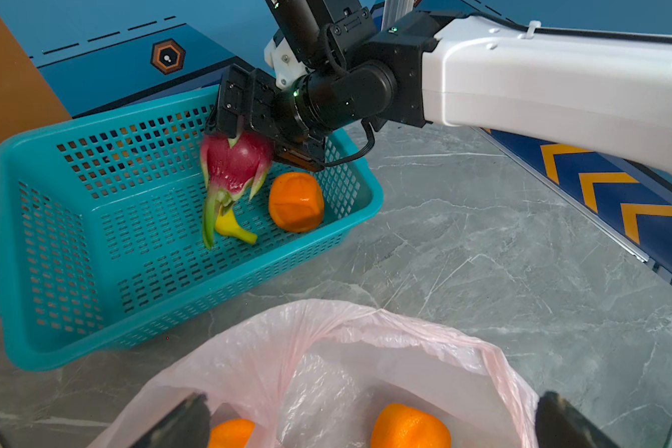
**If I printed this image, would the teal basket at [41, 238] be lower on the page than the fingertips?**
No.

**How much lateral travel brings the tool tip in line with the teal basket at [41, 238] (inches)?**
Probably 13.2 inches left.

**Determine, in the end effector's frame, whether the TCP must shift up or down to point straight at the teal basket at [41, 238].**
Shift down.

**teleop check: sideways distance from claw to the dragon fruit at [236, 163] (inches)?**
It comes to 5.7 inches left.

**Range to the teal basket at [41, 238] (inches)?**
It's 13.5 inches away.

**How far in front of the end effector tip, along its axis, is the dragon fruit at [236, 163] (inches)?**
Roughly 11.4 inches ahead of the tips.

